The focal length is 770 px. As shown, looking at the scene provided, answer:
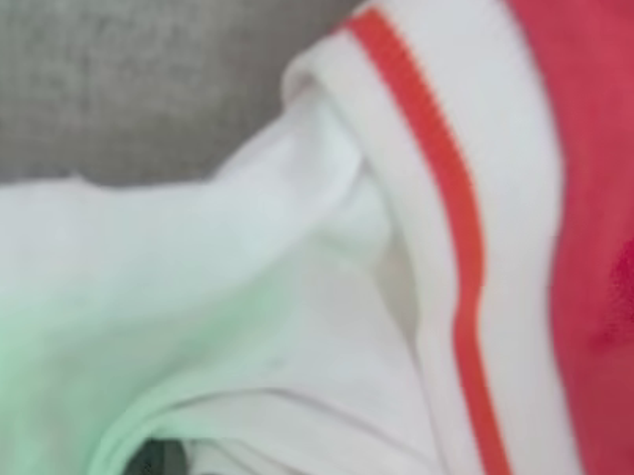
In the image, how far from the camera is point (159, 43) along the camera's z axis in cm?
9.4

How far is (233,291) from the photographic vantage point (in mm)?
96

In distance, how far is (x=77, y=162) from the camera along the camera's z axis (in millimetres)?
91

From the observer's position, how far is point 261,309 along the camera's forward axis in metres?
0.099

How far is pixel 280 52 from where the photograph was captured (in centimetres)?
10.0

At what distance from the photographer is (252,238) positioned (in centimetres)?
9.7

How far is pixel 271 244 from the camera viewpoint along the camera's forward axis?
0.322 ft
